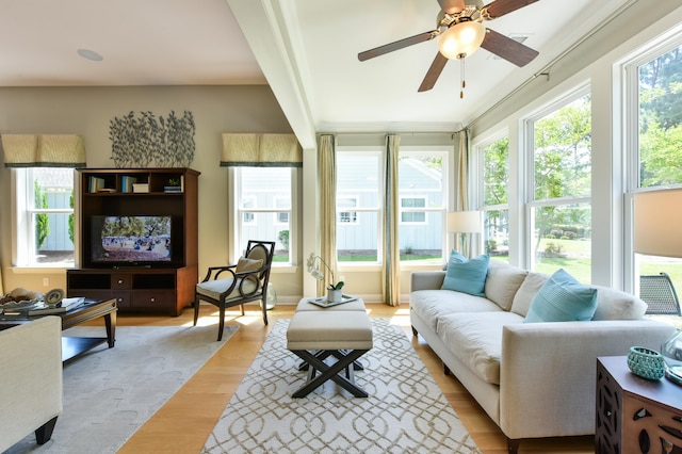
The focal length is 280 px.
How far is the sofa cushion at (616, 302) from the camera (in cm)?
158.5
